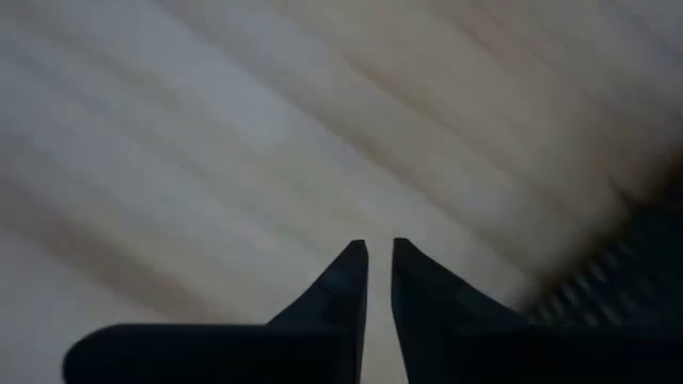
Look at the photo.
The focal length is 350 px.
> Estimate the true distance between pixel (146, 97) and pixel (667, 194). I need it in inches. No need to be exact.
9 in
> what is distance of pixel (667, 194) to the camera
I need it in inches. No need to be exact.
6 in
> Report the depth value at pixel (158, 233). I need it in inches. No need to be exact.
7 in
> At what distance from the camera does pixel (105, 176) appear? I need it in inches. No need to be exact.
6 in
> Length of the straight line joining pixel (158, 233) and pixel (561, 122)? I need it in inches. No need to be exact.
7 in
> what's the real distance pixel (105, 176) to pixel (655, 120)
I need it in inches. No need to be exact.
9 in
